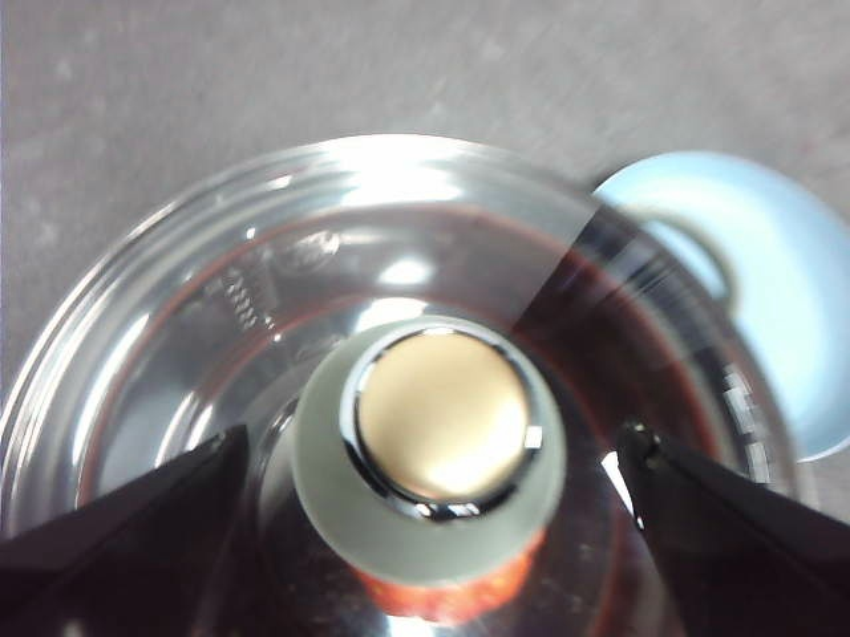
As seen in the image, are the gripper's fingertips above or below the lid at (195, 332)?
The gripper's fingertips appear below the lid at (195, 332) in the image.

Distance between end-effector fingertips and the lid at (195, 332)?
About 12.6 cm from the lid at (195, 332).

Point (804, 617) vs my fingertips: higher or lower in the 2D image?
In the 2D image, point (804, 617) appears lower than the fingertips.

